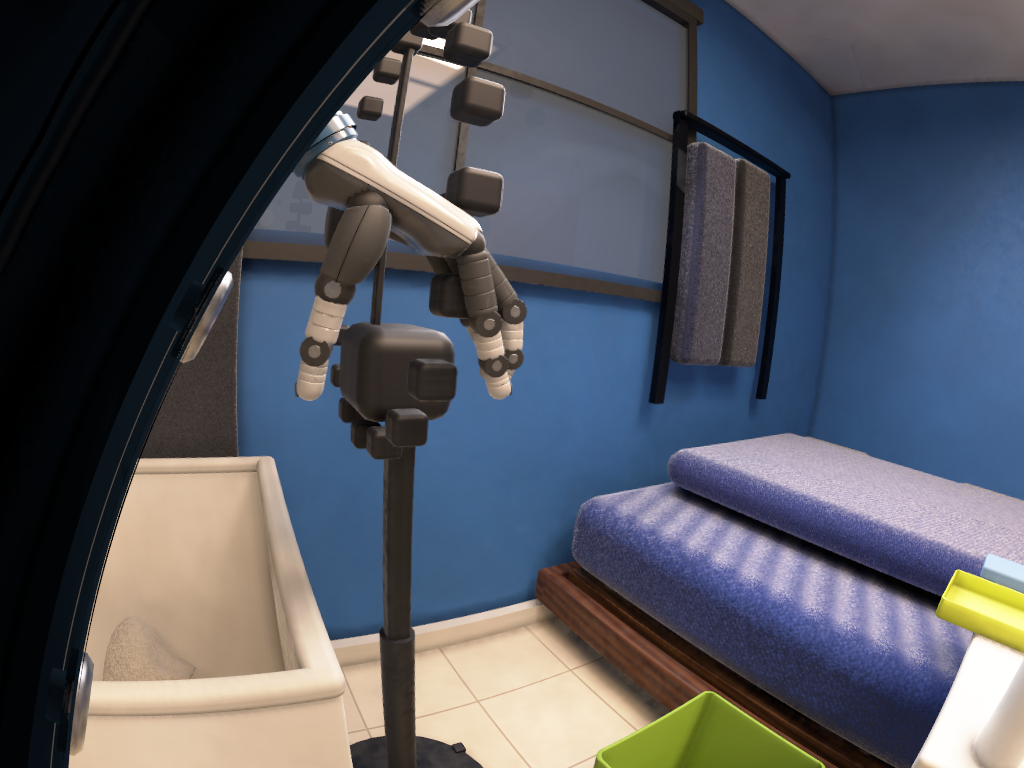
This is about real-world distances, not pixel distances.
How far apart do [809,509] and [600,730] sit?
83.1 centimetres

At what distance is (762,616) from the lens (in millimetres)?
956

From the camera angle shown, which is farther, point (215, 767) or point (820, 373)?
point (820, 373)

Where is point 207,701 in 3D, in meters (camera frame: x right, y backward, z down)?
(-0.291, -0.348, 0.303)

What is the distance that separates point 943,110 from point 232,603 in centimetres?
374.2

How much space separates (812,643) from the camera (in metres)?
0.84

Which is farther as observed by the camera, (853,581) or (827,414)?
(827,414)

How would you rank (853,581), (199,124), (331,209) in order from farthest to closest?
1. (853,581)
2. (331,209)
3. (199,124)

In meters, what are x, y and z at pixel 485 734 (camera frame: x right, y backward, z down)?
(-0.070, -1.100, 0.928)

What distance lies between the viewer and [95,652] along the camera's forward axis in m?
0.81

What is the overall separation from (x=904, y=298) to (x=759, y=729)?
8.109 feet

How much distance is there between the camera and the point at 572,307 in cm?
157.3

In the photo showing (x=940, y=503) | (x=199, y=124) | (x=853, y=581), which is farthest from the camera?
(x=940, y=503)

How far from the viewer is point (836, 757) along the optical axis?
29.27 inches

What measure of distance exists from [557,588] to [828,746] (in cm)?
97.3

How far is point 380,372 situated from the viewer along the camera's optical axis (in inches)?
22.89

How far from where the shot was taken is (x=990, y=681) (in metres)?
0.34

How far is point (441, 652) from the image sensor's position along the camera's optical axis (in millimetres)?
1436

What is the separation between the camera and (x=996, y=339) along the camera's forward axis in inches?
65.20

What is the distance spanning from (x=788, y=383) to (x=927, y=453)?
910 millimetres

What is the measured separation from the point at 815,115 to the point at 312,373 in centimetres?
309.4

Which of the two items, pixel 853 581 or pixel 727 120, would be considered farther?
pixel 727 120

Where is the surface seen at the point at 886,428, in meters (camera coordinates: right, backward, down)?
(2.071, -2.224, 0.246)
